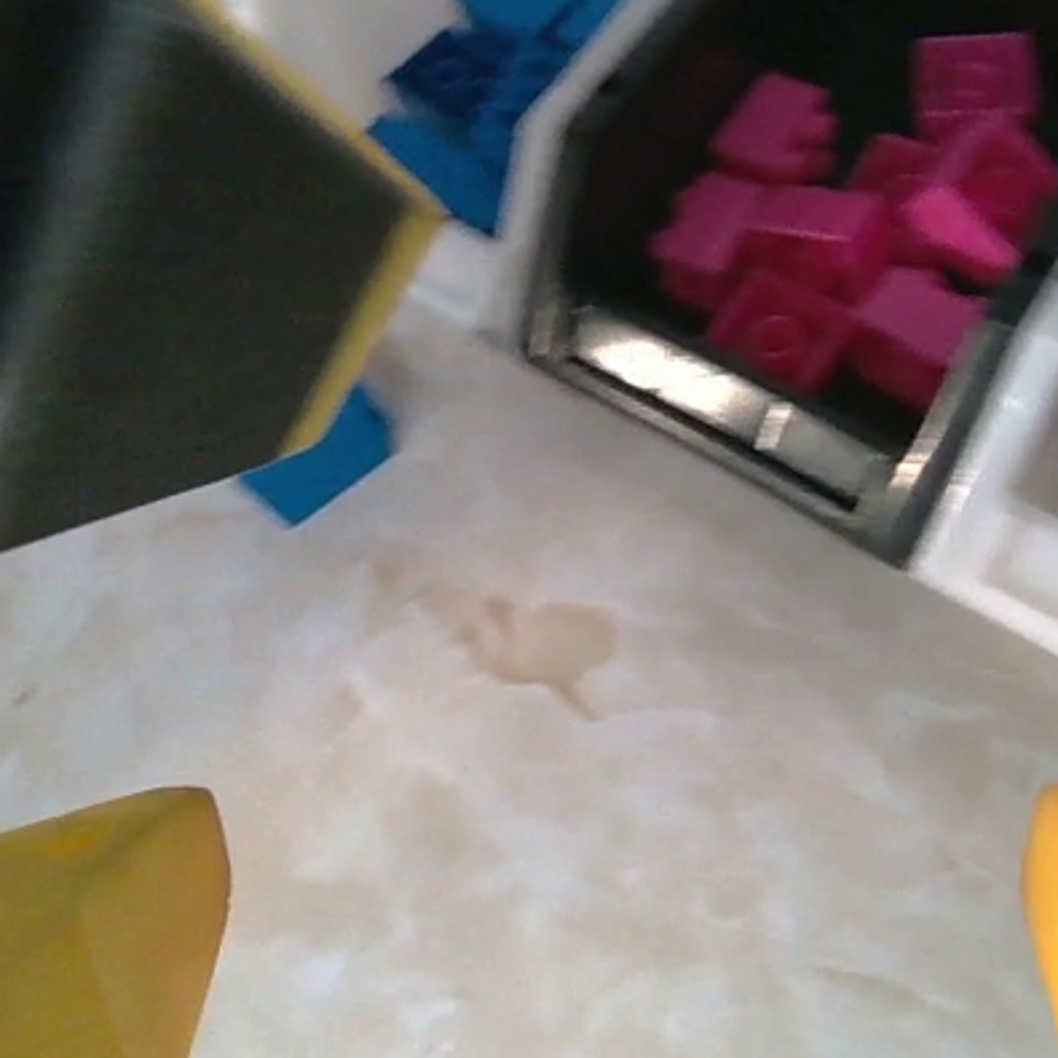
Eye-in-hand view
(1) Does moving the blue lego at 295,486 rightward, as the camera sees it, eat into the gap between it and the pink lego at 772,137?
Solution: yes
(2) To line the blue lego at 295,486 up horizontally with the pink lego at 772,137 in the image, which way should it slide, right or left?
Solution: right
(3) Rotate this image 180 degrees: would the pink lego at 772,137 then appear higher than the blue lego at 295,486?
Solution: no
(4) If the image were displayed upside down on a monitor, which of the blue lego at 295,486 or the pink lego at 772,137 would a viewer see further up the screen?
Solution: the blue lego
